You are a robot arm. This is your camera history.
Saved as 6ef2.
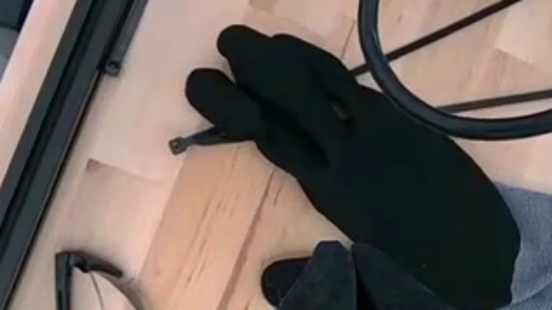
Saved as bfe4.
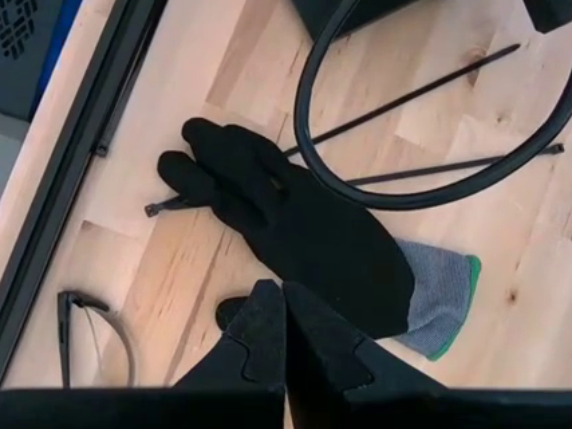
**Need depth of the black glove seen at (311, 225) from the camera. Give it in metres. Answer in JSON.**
{"estimate_m": 0.302}

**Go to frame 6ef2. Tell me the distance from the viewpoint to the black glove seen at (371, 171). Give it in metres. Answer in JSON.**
{"estimate_m": 0.295}

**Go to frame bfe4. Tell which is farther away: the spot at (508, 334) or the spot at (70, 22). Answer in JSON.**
{"estimate": "spot at (70, 22)"}

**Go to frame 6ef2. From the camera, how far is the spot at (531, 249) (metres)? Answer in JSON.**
{"estimate_m": 0.302}

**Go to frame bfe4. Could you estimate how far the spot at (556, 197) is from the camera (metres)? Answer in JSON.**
{"estimate_m": 0.356}

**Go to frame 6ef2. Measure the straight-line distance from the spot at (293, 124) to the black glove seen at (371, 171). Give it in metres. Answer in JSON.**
{"estimate_m": 0.048}

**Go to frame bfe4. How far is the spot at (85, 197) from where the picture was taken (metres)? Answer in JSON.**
{"estimate_m": 0.277}

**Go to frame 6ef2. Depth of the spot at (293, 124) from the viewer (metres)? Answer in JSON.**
{"estimate_m": 0.290}

